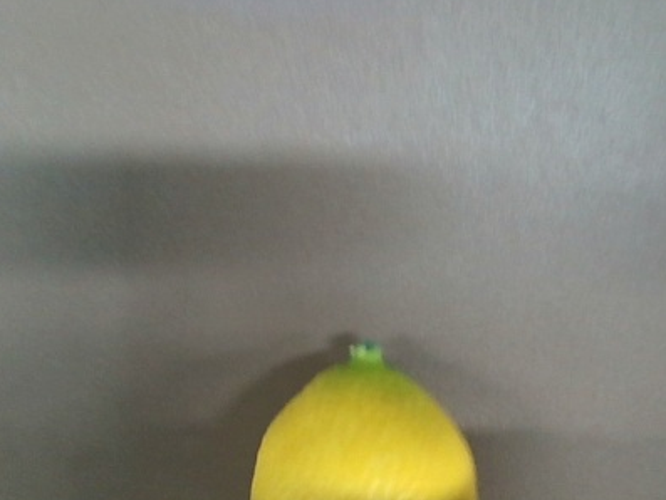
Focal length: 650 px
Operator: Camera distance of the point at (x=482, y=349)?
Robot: 7.4 inches.
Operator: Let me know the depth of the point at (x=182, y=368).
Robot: 7.6 inches.
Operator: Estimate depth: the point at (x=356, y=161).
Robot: 7.2 inches.
